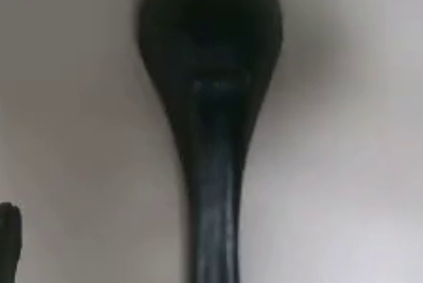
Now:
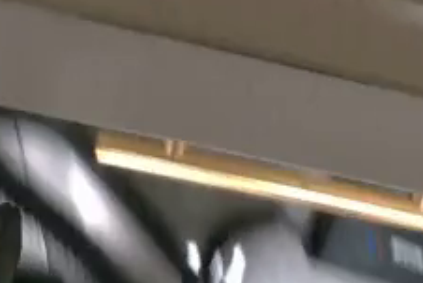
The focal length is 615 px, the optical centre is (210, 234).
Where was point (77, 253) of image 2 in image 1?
out of view
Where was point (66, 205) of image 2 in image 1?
out of view
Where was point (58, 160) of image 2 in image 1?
out of view
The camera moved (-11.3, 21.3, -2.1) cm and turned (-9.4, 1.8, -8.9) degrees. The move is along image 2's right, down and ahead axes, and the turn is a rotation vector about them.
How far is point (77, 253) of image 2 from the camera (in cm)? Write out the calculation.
Same point in image 1: out of view, so can't triangulate
Depth ≈ 43.3 cm
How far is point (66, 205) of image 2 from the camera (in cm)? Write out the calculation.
Same point in image 1: out of view, so can't triangulate
Depth ≈ 43.1 cm
